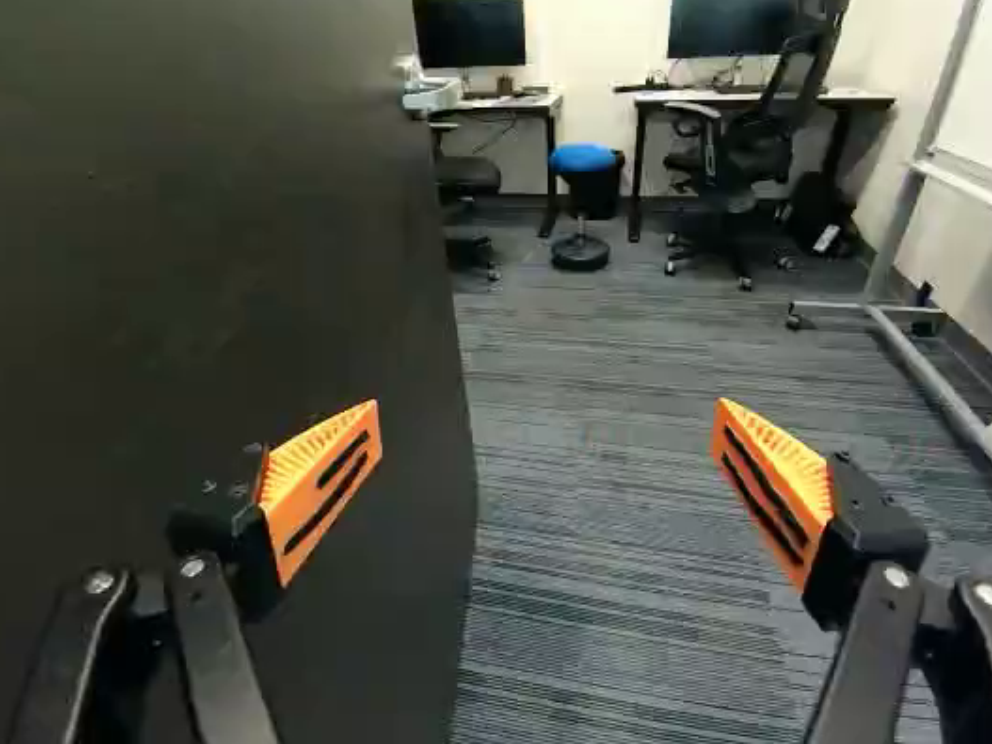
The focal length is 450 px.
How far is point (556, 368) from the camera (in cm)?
170.9
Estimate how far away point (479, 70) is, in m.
2.898
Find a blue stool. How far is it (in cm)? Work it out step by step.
Location: (590, 168)
Edge pixels: (587, 145), (587, 270)
Span in the image = 270 - 145 = 125 px
Real span ≈ 63.8 cm
Distance = focal length * real span / span in the image = 450 * 63.8 / 125 = 229.7 cm
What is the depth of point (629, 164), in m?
3.077
